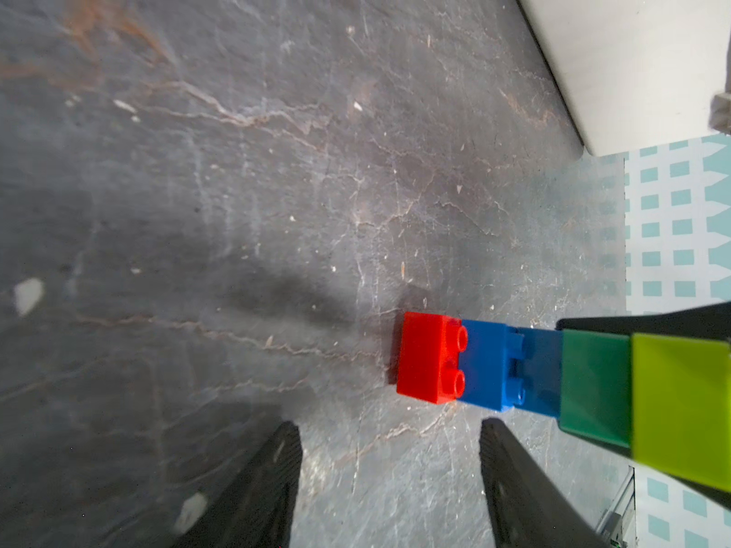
How far would the fingers have to move in a straight line to touch the red brick @ x=426, y=362? Measure in cm.
About 3.5 centimetres.
How far ahead, along the approach direction, is the dark green brick @ x=595, y=387 from the gripper fingers? Measure in cm.
About 1.1 centimetres.
In a straight line, how far is the lime brick @ x=684, y=408 from the fingertips? Measure in cm.
About 8.2 centimetres.
